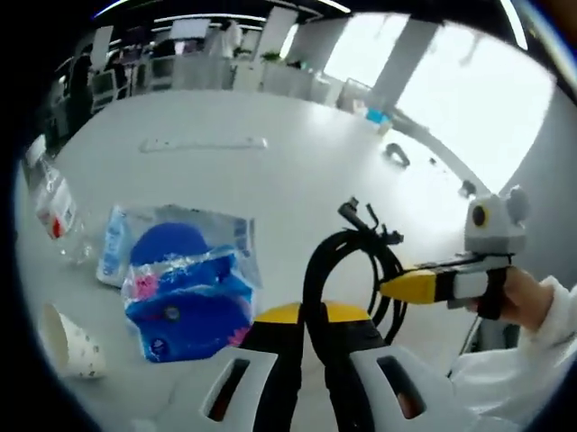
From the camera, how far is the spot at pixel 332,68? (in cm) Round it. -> 306
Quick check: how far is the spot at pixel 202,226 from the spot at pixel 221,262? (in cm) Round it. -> 7
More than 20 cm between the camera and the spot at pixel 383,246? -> Nope
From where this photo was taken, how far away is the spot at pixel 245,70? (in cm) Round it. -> 201
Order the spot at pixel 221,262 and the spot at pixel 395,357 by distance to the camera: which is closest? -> spot at pixel 395,357
